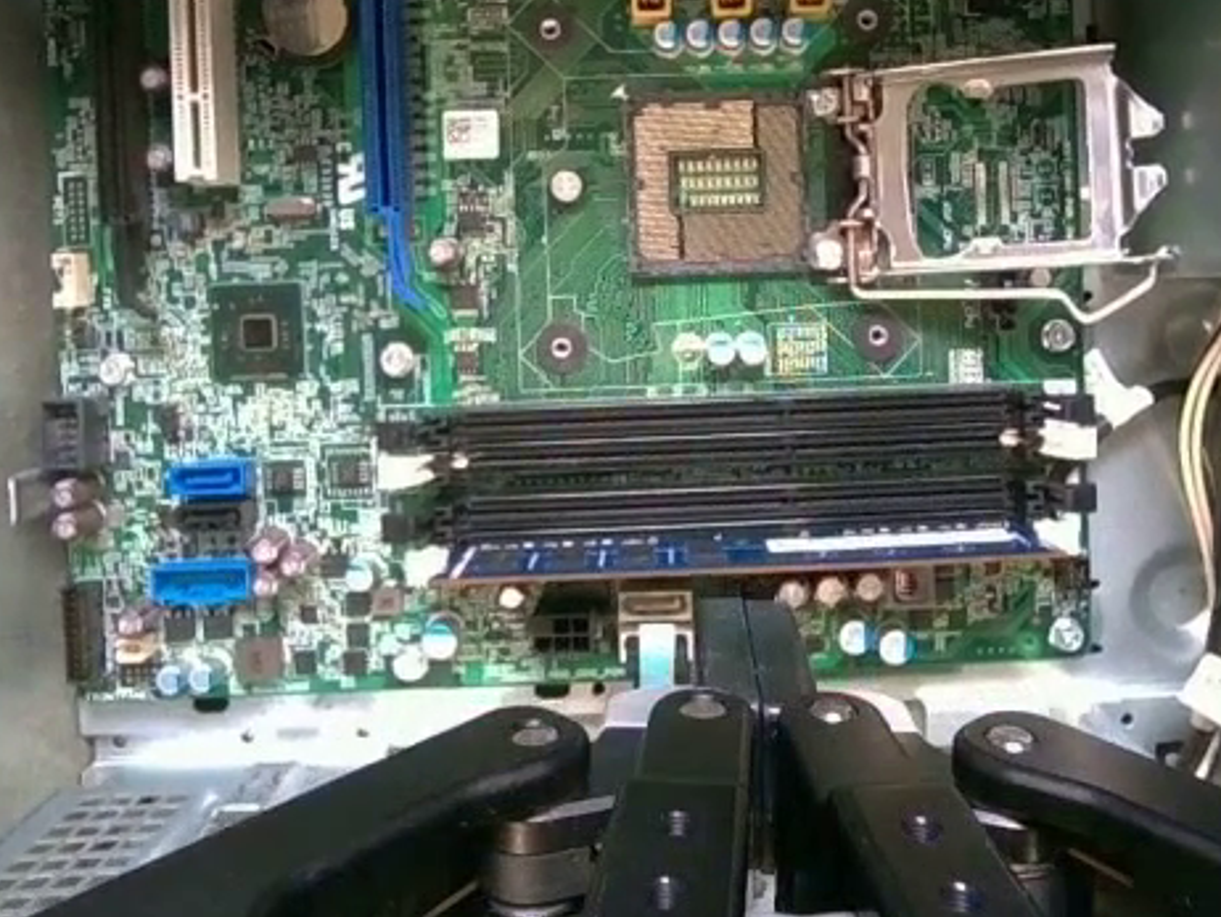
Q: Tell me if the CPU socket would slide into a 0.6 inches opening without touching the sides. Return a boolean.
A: false
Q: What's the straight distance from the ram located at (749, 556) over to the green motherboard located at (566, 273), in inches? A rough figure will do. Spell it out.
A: three inches
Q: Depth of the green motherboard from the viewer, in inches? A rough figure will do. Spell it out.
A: ten inches
